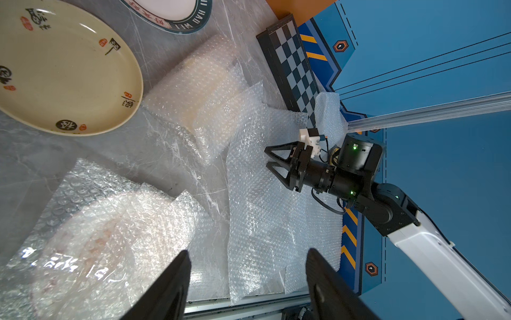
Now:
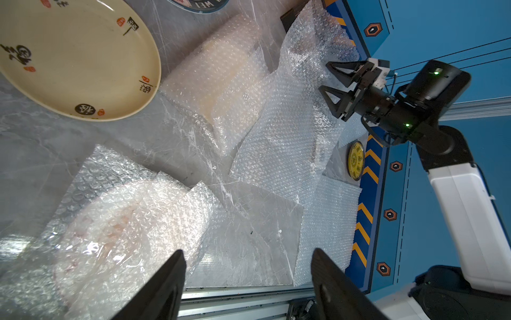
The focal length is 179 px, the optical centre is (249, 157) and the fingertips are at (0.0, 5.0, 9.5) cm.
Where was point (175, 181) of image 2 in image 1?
[159, 192]
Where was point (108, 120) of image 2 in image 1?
[90, 135]
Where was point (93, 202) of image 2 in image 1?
[74, 216]
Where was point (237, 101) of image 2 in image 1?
[218, 112]
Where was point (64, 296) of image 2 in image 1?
[41, 317]
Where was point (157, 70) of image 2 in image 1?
[139, 86]
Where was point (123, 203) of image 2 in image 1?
[105, 216]
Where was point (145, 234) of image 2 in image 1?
[129, 247]
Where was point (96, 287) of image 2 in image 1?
[76, 306]
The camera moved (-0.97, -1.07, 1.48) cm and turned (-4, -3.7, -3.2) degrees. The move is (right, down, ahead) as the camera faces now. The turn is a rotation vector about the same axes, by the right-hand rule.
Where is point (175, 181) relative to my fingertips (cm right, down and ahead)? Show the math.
Same point in image 1: (159, 192)
Lens distortion: small
With the camera's turn undone = (159, 192) rotated by (4, 3.7, 3.2) degrees = (172, 174)
Disparity in y = 174 - 181 = -7 px, too small to triangulate
Estimated depth: about 25.9 cm
Right of the camera: about -10.8 cm
Down from the camera: about 3.3 cm
From the fingertips = (right, down, depth) - fingertips = (-10.8, 3.3, 25.9) - (0.0, 5.0, 9.5) = (-10.8, -1.7, 16.4) cm
Would closing now pinch that exact spot? no
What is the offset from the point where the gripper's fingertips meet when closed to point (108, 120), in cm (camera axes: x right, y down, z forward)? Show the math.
Same point in image 1: (90, 135)
Lens distortion: small
With the camera's turn undone = (90, 135) rotated by (4, 3.7, 3.2) degrees = (110, 115)
Disparity in y = 115 - 120 = -5 px, too small to triangulate
Estimated depth: about 21.7 cm
Right of the camera: about -17.1 cm
Down from the camera: about -4.2 cm
From the fingertips = (right, down, depth) - fingertips = (-17.1, -4.2, 21.7) - (0.0, 5.0, 9.5) = (-17.1, -9.2, 12.2) cm
Would closing now pinch that exact spot? no
